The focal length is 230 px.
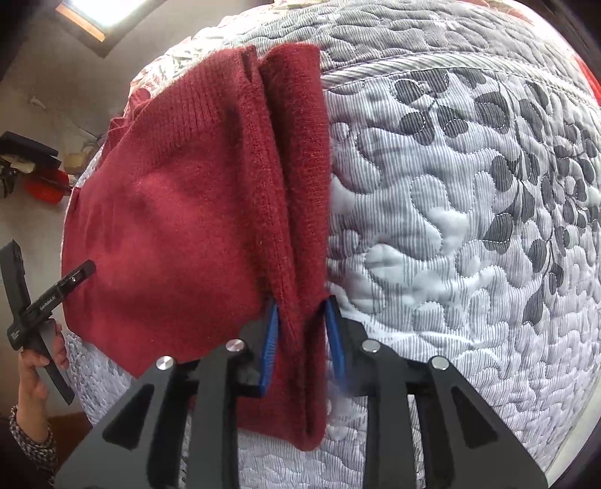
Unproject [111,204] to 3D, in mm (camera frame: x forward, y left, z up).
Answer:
(196, 221, 49)

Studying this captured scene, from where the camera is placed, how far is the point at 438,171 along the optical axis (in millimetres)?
101

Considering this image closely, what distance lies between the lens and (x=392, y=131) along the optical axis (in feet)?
0.368

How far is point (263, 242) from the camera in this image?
0.113 meters

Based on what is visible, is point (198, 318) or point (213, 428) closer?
point (213, 428)

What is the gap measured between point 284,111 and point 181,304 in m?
0.142

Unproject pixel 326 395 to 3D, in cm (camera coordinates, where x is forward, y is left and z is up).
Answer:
(12.0, -1.5, -9.1)

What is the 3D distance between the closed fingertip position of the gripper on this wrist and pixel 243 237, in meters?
0.054

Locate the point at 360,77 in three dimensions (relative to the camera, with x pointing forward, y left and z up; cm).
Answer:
(11.8, -3.9, 11.1)

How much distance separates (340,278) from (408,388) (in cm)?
7.6

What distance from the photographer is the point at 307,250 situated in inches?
4.47

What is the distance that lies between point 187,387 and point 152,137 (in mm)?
199

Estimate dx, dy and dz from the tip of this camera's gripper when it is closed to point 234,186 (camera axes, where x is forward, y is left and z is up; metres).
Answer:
(0.005, 0.042, 0.074)

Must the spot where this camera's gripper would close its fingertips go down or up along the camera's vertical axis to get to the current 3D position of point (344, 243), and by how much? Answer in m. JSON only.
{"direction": "up", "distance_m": 0.038}

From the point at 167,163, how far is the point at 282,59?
122 mm

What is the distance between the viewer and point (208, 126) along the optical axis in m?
0.137

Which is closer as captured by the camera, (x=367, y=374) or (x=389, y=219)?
(x=367, y=374)

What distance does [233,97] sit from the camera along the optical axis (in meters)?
0.125

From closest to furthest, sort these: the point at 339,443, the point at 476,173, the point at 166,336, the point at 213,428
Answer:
the point at 213,428 → the point at 476,173 → the point at 339,443 → the point at 166,336

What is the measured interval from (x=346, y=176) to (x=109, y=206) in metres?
0.263

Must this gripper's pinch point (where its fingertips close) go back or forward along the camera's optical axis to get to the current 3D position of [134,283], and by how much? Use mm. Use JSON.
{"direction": "forward", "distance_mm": 35}

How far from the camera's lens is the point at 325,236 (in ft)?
0.379

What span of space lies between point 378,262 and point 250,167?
0.084 meters

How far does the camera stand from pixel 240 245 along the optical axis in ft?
0.431

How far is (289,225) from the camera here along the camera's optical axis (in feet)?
0.377

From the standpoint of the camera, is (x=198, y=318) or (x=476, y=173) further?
(x=198, y=318)

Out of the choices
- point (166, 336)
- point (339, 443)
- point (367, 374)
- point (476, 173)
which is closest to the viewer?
point (367, 374)
